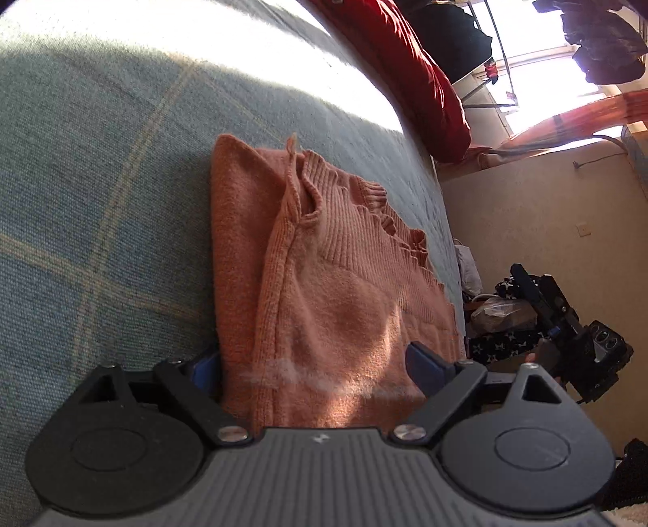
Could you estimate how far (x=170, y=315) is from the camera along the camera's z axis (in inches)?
4.61

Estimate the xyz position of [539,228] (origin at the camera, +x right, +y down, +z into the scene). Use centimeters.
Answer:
(135.1, -27.6, 149.4)

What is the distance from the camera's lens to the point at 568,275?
1322 millimetres

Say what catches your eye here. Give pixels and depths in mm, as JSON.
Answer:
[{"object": "folded pink sweater", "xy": [324, 284], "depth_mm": 178}]

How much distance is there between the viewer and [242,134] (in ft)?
0.588

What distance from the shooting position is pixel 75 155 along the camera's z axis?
8.5 cm

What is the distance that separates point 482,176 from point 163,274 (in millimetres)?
2175

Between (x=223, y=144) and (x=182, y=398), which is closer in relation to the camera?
(x=182, y=398)

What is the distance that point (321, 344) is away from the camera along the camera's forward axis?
0.507 feet

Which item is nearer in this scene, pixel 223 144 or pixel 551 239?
pixel 223 144

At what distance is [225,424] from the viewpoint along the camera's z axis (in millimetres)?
64

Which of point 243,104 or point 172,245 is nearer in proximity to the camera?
point 172,245

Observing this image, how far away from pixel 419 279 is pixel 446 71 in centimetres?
174.0

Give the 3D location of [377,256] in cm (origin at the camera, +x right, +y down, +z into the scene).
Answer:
(4.8, -1.4, 25.6)

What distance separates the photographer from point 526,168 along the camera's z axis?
161.1 centimetres

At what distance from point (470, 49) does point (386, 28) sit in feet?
4.429

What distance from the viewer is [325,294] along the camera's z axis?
0.575 ft
